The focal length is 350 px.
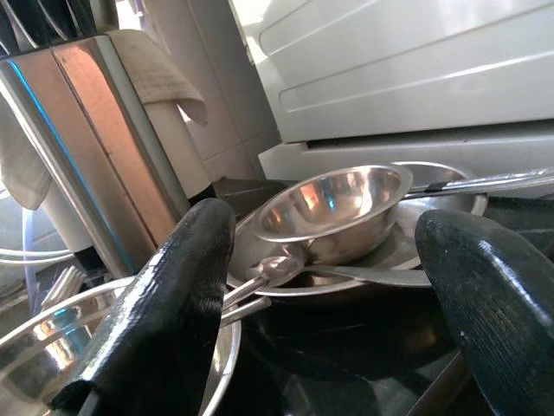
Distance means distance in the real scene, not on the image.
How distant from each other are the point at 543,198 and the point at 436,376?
0.170 meters

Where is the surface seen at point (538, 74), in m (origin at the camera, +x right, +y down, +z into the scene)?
(0.202, -0.099, 0.265)

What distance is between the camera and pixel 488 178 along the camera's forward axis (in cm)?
22.0

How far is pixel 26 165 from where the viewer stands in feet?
1.318

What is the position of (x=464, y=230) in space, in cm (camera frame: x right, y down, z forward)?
(4.3, 0.6, 7.9)

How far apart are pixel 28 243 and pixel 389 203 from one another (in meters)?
0.525

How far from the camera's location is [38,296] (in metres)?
0.447

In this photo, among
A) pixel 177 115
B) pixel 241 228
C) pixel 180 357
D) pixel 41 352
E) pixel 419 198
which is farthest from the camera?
pixel 177 115

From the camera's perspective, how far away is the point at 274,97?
540 mm

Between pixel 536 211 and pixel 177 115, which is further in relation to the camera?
pixel 177 115

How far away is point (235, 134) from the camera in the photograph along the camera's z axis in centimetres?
72.0

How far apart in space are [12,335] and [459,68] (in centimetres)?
40.1

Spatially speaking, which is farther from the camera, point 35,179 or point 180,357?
point 35,179

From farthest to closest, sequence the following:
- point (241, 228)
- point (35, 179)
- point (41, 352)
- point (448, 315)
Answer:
point (35, 179), point (241, 228), point (41, 352), point (448, 315)

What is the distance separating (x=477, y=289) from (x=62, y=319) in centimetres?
25.3

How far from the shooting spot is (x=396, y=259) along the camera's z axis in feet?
0.760

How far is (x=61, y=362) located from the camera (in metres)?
0.215

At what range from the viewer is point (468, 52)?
29.7cm

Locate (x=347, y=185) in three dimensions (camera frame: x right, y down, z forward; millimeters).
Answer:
(59, -15, 293)

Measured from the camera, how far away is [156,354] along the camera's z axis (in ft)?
0.180

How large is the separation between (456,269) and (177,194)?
1.142 feet

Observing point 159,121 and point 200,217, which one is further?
point 159,121

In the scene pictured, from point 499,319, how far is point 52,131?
0.375m
